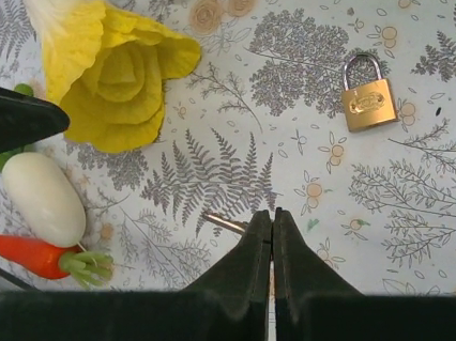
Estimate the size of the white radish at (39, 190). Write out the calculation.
Actual size ≈ 11.9 cm
Edge pixels: (15, 155), (76, 243)
Size in the image = √((76 - 15)² + (243 - 155)²) = 107 px
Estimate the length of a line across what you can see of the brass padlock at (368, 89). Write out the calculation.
Actual size ≈ 3.4 cm
Edge pixels: (343, 95), (389, 85)
Size in the image = √((389 - 343)² + (95 - 85)²) = 47 px
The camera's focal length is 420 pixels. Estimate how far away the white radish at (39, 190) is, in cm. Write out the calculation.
Distance from the camera = focal length × actual size / size in the image = 420 × 11.9 / 107 = 46.7 cm
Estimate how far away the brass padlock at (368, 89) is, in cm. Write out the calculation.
Distance from the camera = focal length × actual size / size in the image = 420 × 3.4 / 47 = 30.4 cm
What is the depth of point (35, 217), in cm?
42.7
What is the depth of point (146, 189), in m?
0.425
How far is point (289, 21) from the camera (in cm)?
35.3
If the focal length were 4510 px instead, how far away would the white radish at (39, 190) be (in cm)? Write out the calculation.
Distance from the camera = focal length × actual size / size in the image = 4510 × 11.9 / 107 = 501.6 cm
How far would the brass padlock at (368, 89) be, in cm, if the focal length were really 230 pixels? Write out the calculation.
Distance from the camera = focal length × actual size / size in the image = 230 × 3.4 / 47 = 16.6 cm
